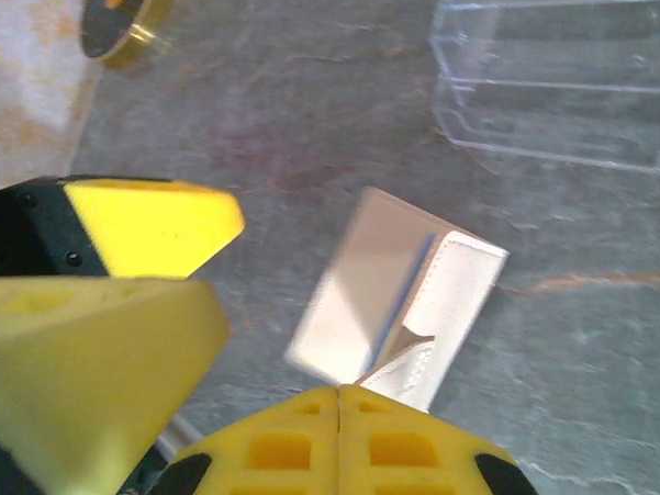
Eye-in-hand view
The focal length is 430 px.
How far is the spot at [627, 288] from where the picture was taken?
Around 180 mm.
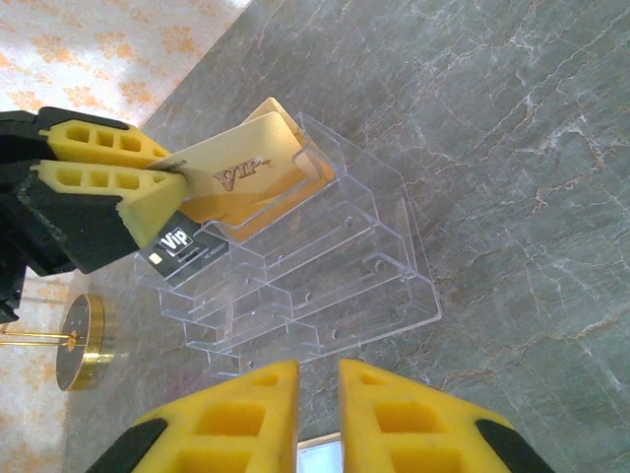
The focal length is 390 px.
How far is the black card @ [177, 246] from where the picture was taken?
Around 287 mm.
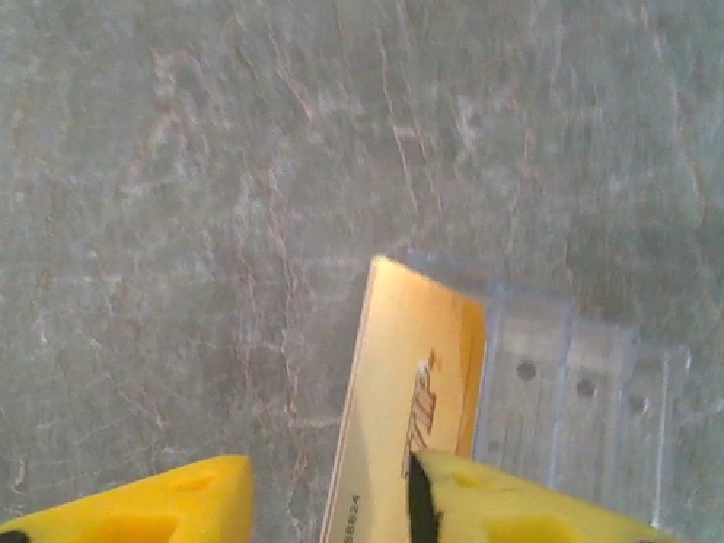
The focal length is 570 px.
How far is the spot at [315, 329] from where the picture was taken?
Around 250 mm.
